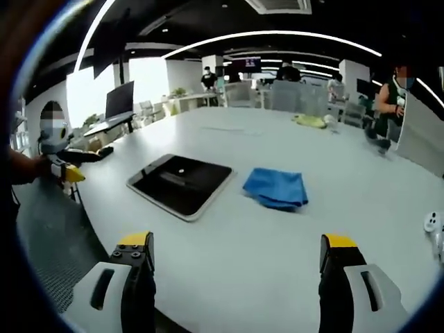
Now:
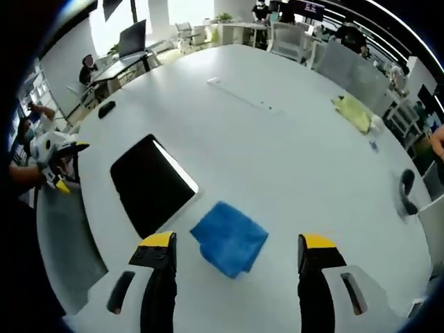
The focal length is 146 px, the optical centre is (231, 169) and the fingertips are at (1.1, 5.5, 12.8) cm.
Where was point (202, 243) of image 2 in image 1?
[258, 194]
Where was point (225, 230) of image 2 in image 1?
[270, 180]
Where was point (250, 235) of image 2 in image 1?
[290, 178]
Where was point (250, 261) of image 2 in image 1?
[303, 191]
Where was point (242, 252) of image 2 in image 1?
[293, 187]
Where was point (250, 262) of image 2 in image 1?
[304, 191]
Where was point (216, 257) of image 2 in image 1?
[274, 196]
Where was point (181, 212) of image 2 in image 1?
[223, 187]
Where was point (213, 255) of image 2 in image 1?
[271, 196]
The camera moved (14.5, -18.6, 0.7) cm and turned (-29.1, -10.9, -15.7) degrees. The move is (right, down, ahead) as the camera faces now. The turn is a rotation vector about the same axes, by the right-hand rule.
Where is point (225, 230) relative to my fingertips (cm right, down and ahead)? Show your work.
Match in image 1: (270, 180)
Lens distortion: small
With the camera's turn undone = (270, 180) rotated by (29.1, 10.9, 15.7) degrees = (312, 117)
Disparity in y = 117 - 230 = -113 px
Pixels from centre = 117 - 169 = -52 px
Depth = (focal length * move down - pixels from centre * move ahead) / disparity = (146 * (-18.6) - (-52) * 0.7) / (-113) = (-2715.6 - (-36.4)) / (-113) = -2679.2 / (-113) = 23.7 cm
Right of the camera ~ -1.1 cm
Down from the camera ~ 10.6 cm
Offset = (right, down, depth) - fingertips = (-1.1, 10.6, 23.7) - (1.1, 5.5, 12.8) = (-2.2, 5.1, 10.9) cm
Between the fingers? no
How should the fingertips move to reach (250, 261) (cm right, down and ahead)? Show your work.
Match in image 1: (303, 191)
Lens distortion: too large to triangulate
Estimated depth ~ 20.5 cm
Right of the camera ~ 3.2 cm
Down from the camera ~ 15.2 cm
Offset = (right, down, depth) - fingertips = (3.2, 15.2, 20.5) - (1.1, 5.5, 12.8) = (2.1, 9.7, 7.7) cm
Between the fingers? no
